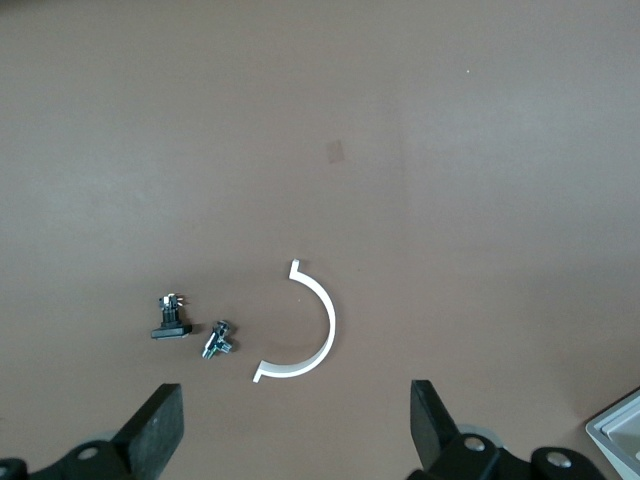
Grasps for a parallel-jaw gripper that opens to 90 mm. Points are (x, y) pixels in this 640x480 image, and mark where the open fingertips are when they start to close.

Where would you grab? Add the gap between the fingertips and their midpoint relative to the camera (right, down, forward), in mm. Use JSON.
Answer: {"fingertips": [[161, 290], [175, 340]], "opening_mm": 80, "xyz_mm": [-236, 108, 588]}

